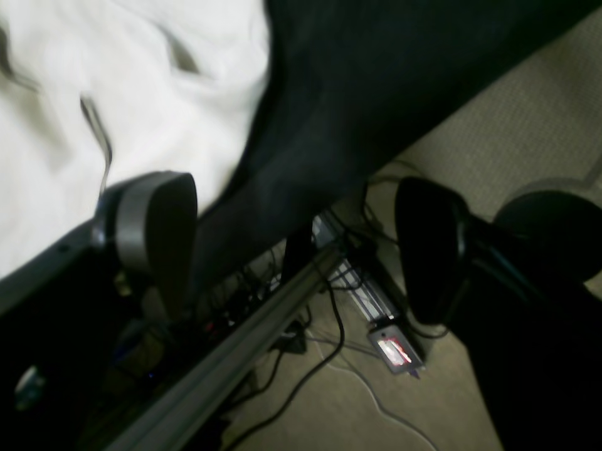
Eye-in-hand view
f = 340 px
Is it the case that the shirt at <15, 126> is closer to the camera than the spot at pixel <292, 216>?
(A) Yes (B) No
B
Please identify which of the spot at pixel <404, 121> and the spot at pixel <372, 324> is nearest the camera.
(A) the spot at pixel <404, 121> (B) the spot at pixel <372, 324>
A
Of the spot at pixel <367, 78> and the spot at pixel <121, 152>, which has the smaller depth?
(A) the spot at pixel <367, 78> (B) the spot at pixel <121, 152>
A
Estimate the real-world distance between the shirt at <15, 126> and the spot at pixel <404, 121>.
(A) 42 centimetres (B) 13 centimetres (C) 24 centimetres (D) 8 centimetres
C
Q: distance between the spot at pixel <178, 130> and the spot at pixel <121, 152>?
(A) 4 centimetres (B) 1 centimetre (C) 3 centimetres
A
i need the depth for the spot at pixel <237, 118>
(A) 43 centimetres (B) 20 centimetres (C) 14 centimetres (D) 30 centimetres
C
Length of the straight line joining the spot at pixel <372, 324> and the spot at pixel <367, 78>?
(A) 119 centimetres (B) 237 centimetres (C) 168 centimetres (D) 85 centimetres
D
